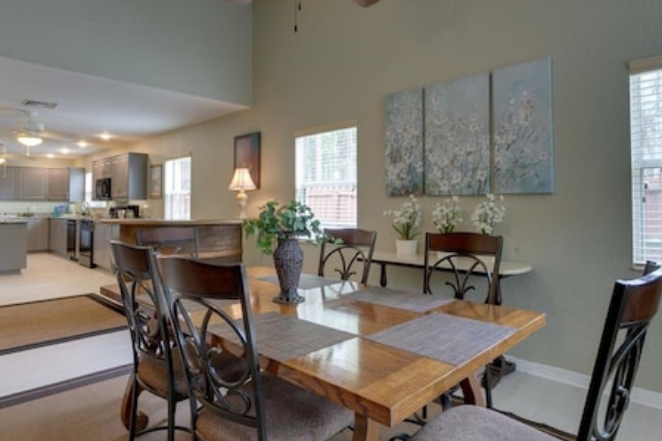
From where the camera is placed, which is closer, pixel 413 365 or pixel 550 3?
pixel 413 365

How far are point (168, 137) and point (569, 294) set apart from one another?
6.32 m

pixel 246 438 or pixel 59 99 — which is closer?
pixel 246 438

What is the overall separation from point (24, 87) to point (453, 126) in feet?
14.4

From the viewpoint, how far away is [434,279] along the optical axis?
339cm

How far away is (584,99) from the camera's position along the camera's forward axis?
268 centimetres

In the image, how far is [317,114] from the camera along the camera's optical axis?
4374mm

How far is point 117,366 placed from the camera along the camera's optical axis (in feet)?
10.1

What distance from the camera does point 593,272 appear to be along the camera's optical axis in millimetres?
2721

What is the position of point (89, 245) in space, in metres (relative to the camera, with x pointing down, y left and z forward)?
(0.45, 4.49, 7.44)

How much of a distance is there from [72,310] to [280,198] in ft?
8.69

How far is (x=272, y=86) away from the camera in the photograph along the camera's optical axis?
4.88m

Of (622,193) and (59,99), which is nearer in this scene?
(622,193)

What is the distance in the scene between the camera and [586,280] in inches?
108

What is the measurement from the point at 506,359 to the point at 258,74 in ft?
13.6

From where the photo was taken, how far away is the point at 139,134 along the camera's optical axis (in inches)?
279

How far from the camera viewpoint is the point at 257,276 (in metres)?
2.57

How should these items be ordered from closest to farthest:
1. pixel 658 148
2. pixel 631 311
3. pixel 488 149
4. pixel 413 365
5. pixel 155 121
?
pixel 631 311, pixel 413 365, pixel 658 148, pixel 488 149, pixel 155 121

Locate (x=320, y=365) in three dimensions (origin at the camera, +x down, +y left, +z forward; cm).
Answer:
(41, 3, 118)

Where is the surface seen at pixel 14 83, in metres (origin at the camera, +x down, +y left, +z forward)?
(-1.41, 3.24, 3.98)

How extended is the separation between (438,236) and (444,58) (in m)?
1.77

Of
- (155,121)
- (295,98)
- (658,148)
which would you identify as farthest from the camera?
(155,121)

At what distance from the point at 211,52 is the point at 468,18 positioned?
3.02m
